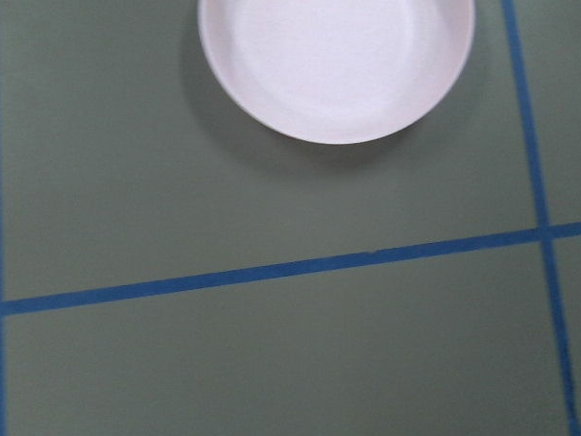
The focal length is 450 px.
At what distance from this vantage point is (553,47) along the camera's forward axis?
35.9cm

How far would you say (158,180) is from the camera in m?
0.33

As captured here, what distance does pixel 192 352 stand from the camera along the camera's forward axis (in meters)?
0.32

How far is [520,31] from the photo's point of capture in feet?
1.18

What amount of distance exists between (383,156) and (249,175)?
10.4cm

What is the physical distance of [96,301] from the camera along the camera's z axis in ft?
1.05

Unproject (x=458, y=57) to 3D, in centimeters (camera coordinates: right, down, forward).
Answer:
(12.4, -11.9, 33.0)

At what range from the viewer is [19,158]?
0.33 metres

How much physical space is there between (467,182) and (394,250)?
7.8 centimetres

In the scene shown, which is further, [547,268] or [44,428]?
[547,268]

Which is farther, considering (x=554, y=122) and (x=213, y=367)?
(x=554, y=122)

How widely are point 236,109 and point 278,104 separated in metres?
0.03

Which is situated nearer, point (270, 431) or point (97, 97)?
point (270, 431)

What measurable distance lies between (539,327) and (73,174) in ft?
1.20

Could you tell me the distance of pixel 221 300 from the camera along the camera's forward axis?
0.33 metres

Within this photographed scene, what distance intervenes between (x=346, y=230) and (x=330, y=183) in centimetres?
3.7

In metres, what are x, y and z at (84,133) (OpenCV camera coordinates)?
(-0.153, -0.063, 0.335)

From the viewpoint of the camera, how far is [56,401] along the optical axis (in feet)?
1.02

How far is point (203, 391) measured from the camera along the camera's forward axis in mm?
317

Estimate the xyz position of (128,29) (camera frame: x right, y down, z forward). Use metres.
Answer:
(-0.125, -0.145, 0.346)

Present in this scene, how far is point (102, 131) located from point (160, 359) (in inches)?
6.84
